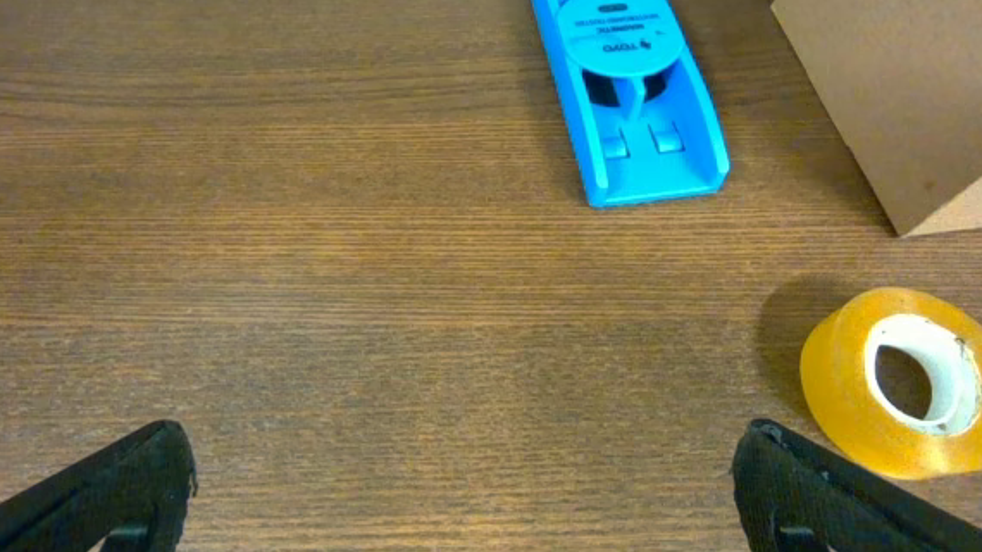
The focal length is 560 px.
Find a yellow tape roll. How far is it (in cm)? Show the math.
Pixel: (957, 440)
Endpoints: (910, 290), (910, 478)
Apparent span = 478 - 290 = 188 px
True span ≈ 5.8 cm
Depth = focal length × true span / apparent span = 560 × 5.8 / 188 = 17.3 cm
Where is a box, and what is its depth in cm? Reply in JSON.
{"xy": [894, 7], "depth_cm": 19.6}
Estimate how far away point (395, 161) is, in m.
0.24
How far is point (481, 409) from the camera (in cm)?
18.7
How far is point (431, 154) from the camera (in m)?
0.24
